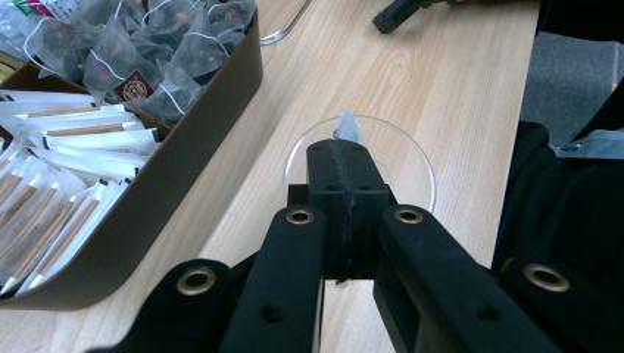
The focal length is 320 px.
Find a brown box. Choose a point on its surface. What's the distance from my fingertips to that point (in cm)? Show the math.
Where the fingertips would meet: at (326, 162), depth: about 10.8 cm
Brown box: at (105, 262), depth: about 17.8 cm
Forward = object depth - fingertip depth = 17.8 - 10.8 = 7.0 cm
Right of the fingertips: about -12.1 cm
Down from the fingertips: about 5.3 cm
Total distance = sqrt(forward^2 + right^2 + down^2) = sqrt(7.0^2 + (-12.1)^2 + 5.3^2) = 14.9 cm
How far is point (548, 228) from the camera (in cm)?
30.1
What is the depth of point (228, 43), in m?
0.22
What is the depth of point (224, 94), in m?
0.22
